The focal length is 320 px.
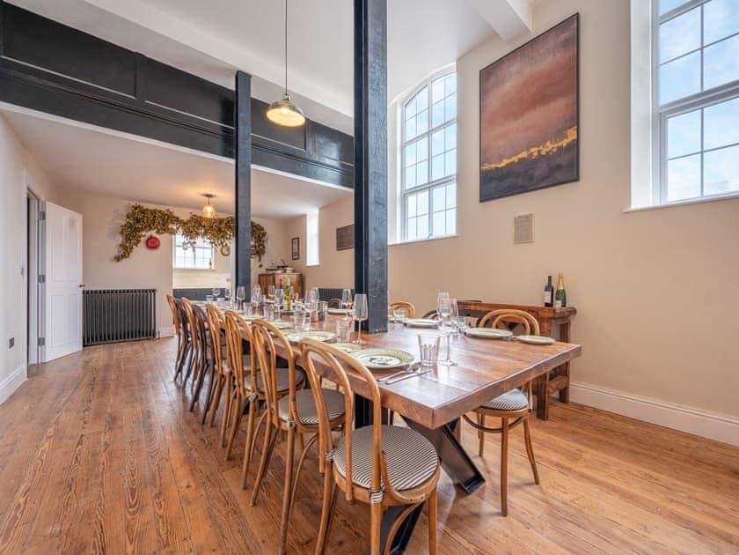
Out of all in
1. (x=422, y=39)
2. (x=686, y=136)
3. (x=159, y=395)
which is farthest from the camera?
(x=422, y=39)

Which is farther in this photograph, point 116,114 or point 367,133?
point 116,114

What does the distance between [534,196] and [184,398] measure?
3.76 metres

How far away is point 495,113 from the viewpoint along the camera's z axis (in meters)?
3.28

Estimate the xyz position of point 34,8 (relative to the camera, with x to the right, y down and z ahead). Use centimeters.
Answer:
(-294, -236, 277)

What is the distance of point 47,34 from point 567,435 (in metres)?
5.44

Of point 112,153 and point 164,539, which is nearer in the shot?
point 164,539

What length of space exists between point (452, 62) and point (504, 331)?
11.7ft

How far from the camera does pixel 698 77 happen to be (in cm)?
232

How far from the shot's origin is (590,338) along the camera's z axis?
8.77 feet

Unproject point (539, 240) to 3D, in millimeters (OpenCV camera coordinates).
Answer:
(1607, -345, 2979)

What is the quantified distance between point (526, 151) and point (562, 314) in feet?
5.15

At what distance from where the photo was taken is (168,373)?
3.63 meters

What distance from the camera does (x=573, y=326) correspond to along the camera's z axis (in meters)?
2.77

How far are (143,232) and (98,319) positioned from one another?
1.66m

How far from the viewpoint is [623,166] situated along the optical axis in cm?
248

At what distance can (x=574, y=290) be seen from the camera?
2758mm

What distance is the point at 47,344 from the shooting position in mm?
4039

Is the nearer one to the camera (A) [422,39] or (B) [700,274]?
(B) [700,274]

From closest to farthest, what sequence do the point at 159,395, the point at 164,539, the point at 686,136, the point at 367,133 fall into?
the point at 164,539 < the point at 367,133 < the point at 686,136 < the point at 159,395

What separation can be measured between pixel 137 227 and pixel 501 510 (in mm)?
6685

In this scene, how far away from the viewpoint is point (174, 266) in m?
6.73

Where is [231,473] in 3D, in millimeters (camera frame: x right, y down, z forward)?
(-761, 1082, 1745)
